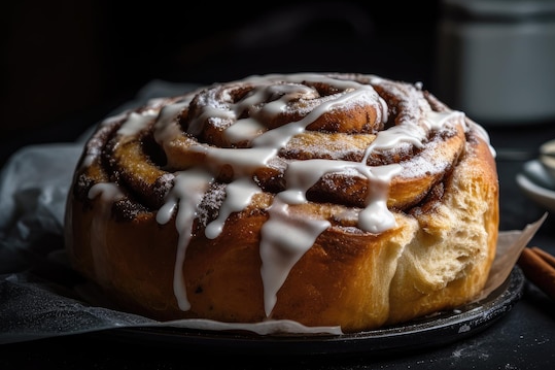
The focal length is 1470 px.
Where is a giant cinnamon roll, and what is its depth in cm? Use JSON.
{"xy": [287, 203], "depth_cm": 53.1}
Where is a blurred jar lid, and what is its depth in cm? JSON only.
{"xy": [504, 2], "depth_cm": 92.7}
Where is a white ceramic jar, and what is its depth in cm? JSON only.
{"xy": [505, 54], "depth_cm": 92.7}
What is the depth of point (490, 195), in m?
0.57
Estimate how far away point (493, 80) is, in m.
0.93
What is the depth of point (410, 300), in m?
0.54
